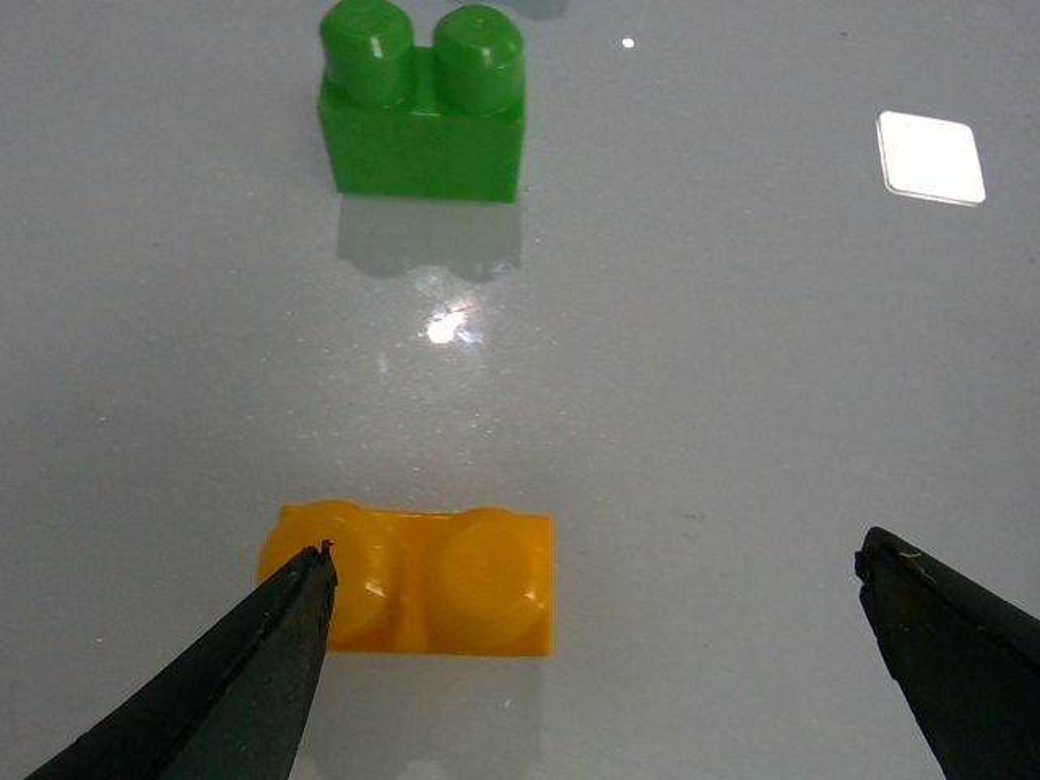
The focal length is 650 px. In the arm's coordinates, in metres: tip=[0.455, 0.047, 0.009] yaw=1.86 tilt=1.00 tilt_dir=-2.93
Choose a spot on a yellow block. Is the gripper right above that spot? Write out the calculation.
Yellow block: at (415, 579)
Going straight down, the gripper lands at: (543, 578)
Offset right in the picture: about -0.026 m
Offset up in the picture: about 0.000 m
Picture right, in the arm's axes = (cos(yaw), sin(yaw)) = (cos(1.86), sin(1.86)) = (-0.285, 0.958)
Picture up, in the arm's axes = (-sin(yaw), cos(yaw)) = (-0.958, -0.285)
Move = offset right * picture right + offset up * picture up = -0.026 * (-0.285, 0.958) + 0.000 * (-0.958, -0.285) = (0.007, -0.025) m
New position = tip + move = (0.455, 0.047) + (0.007, -0.025) = (0.462, 0.022) m
Length of the move = sqrt(0.007^2 + (-0.025)^2) = 0.026 m
Lined up (within 0.02 m)? 0.026 >= 0.02, so no
